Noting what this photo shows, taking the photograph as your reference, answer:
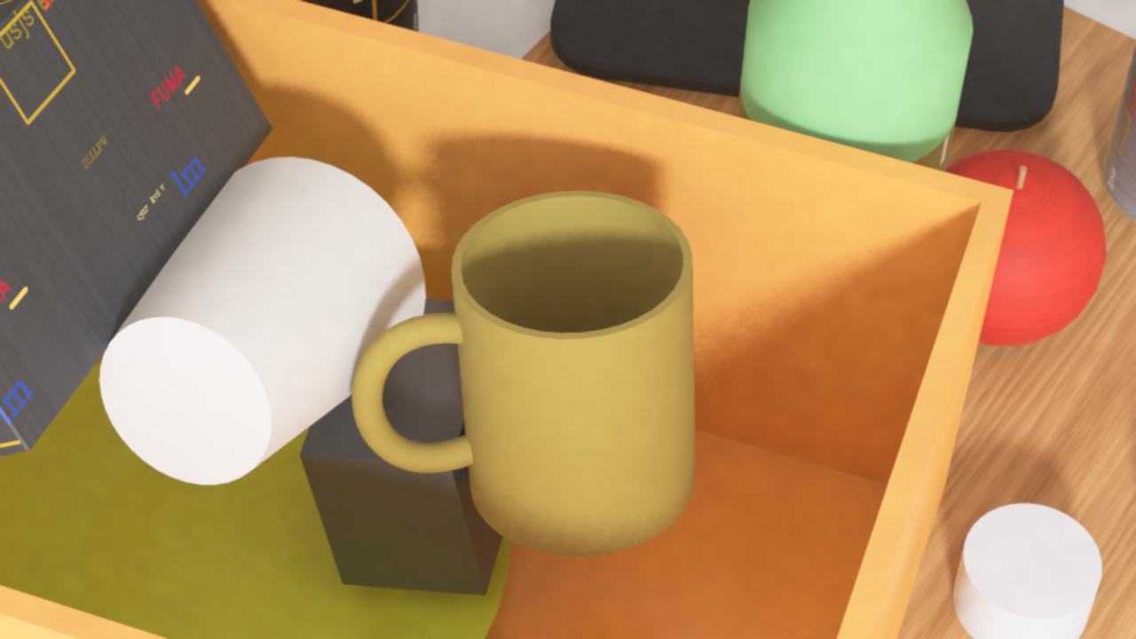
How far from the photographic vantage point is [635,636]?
0.942m

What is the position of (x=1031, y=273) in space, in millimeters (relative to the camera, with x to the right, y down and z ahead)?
(175, -17, 981)

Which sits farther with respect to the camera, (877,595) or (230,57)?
(230,57)

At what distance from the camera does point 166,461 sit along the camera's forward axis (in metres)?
0.824

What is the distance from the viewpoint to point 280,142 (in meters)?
0.954

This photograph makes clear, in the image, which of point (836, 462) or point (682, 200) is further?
point (836, 462)

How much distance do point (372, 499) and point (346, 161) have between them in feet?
0.434

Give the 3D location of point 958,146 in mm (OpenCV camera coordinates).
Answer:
(165, -73, 1099)

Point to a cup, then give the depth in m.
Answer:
(259, 319), 0.805 m

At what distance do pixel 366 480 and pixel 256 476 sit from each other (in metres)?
0.103

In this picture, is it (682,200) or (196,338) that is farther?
(682,200)

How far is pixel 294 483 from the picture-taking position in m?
0.976

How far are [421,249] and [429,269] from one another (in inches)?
0.42

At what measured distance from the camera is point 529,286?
876mm

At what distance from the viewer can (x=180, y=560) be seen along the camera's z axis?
3.128ft

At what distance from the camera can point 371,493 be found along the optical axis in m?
0.891

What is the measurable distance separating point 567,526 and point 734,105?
1.031 feet

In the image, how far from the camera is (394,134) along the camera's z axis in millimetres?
928
